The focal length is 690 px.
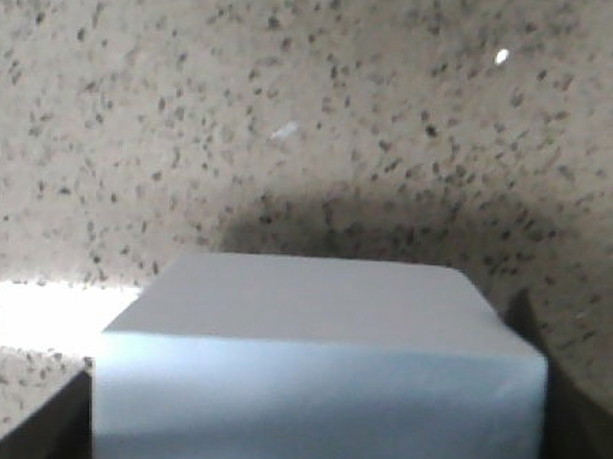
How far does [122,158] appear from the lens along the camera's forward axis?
16.5 cm

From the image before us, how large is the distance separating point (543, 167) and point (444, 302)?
0.063m

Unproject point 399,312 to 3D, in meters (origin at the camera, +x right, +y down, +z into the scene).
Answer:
(0.014, 0.013, 0.106)

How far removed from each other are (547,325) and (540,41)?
66 millimetres

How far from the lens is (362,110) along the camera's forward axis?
16.3cm

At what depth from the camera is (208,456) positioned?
9.0 centimetres

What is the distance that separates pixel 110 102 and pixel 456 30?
0.272 ft

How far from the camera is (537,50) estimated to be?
0.161m

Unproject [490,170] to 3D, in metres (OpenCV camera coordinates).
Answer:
(0.043, -0.014, 0.163)

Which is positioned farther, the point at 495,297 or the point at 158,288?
the point at 495,297

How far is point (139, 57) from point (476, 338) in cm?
10.7

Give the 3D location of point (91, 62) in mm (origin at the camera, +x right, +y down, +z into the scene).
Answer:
(-51, -39, 163)

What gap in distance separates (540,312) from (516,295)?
1.0cm

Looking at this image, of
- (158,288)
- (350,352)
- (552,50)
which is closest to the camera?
(350,352)

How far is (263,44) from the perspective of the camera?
0.532ft

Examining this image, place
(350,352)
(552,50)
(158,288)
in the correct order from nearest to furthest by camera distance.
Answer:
(350,352) → (158,288) → (552,50)

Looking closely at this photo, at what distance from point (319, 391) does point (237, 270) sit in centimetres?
4.3

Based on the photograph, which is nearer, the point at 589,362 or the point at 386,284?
the point at 386,284

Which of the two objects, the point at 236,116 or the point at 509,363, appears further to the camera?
the point at 236,116

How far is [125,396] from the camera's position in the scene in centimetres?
8.8

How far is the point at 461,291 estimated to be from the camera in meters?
0.126

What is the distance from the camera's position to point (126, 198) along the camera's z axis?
165mm

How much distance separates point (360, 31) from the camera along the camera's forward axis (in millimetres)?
162
